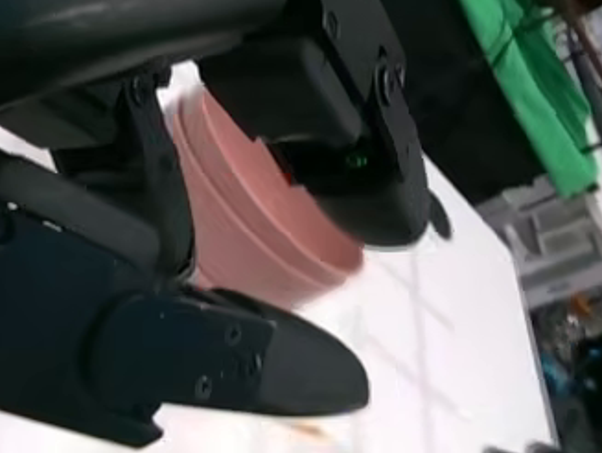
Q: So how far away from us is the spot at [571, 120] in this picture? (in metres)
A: 1.141 metres
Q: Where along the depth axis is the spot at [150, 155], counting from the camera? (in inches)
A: 5.3 inches
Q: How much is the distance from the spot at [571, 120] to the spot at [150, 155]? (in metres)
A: 1.115 metres
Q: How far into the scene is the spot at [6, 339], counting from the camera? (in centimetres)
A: 8.8 centimetres
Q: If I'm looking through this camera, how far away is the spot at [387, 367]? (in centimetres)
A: 53.1 centimetres
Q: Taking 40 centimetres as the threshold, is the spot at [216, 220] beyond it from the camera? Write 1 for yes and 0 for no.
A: 0
